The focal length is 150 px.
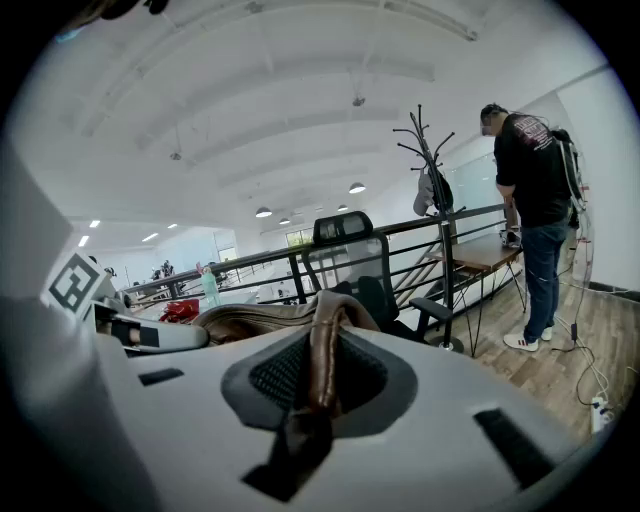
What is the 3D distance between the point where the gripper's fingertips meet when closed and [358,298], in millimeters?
771

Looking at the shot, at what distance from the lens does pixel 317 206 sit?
536.1cm

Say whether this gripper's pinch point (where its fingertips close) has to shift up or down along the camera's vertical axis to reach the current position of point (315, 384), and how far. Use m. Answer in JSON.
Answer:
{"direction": "down", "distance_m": 0.041}

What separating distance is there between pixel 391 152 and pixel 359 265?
442.0 cm

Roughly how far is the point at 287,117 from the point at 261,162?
145.5 centimetres

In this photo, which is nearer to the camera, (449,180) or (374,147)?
(449,180)

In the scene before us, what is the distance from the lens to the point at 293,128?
9.755 ft

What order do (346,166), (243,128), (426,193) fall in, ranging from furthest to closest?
(346,166), (243,128), (426,193)

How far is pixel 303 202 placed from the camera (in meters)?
5.142

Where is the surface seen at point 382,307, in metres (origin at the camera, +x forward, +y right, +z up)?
(0.806, 0.357, -0.318)

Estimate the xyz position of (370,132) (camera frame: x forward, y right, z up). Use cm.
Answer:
(324.9, 131.2, 316.1)

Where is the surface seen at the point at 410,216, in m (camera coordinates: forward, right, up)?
(3.862, 2.555, 1.023)

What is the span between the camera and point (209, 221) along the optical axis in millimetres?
4818

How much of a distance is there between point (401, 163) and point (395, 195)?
3.118 feet

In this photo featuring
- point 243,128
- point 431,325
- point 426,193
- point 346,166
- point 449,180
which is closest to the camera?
point 426,193

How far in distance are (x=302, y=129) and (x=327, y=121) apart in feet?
2.058

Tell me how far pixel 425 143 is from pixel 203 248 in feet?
22.721

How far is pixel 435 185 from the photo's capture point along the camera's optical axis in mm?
743

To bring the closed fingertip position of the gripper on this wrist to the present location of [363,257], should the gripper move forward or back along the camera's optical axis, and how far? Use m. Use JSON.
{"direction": "forward", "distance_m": 0.752}

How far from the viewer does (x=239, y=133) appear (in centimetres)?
274.4

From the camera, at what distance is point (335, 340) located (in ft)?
0.320

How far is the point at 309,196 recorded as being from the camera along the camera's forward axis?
16.316ft

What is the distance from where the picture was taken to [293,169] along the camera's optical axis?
13.438 feet

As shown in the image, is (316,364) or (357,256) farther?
(357,256)

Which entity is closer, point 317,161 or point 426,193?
point 426,193

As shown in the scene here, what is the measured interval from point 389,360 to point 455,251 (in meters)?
1.294

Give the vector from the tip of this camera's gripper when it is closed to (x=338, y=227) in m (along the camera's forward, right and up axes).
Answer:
(0.783, 0.114, 0.202)
